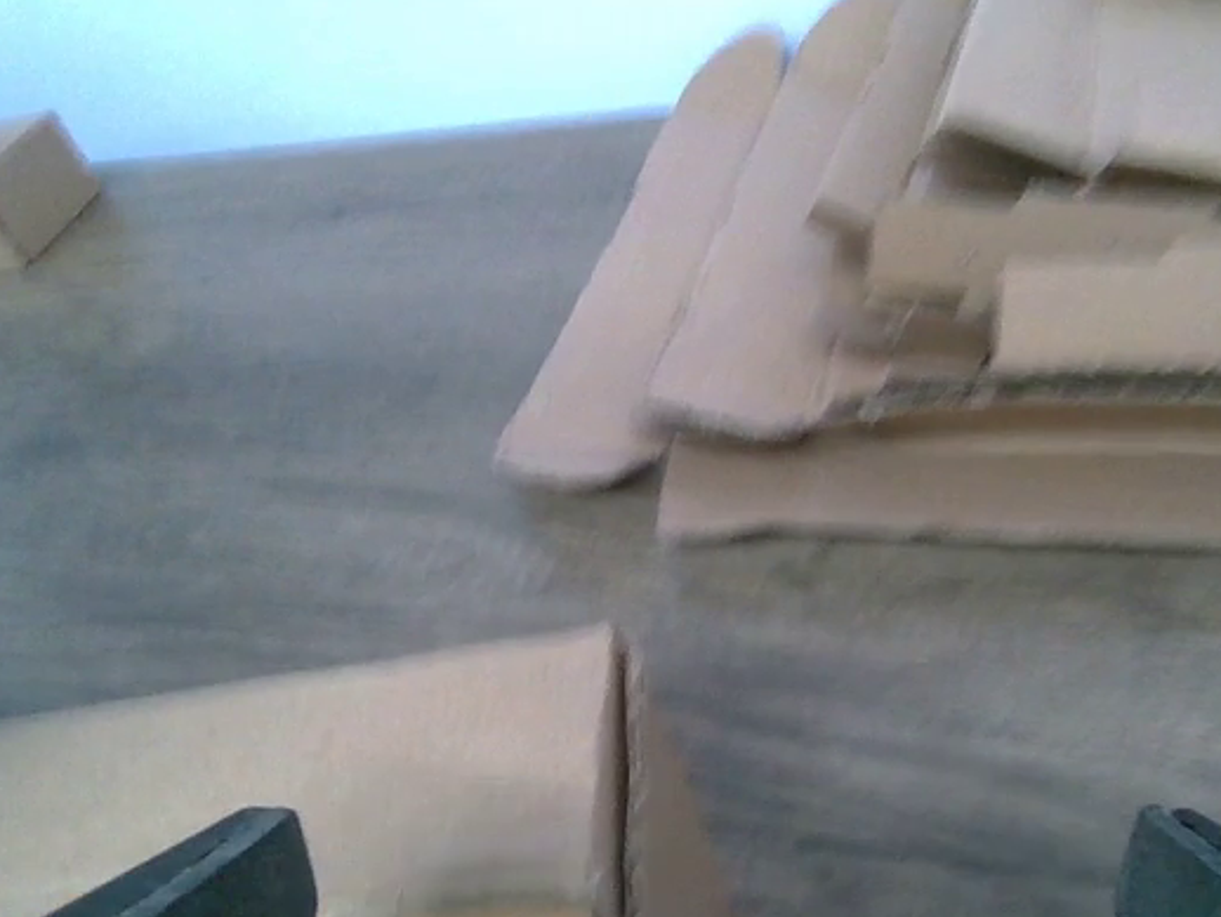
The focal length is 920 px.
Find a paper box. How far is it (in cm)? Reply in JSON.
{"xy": [22, 180], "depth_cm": 52.9}
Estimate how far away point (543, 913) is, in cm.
10.8
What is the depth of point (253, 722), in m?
0.143
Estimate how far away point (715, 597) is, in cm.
26.3
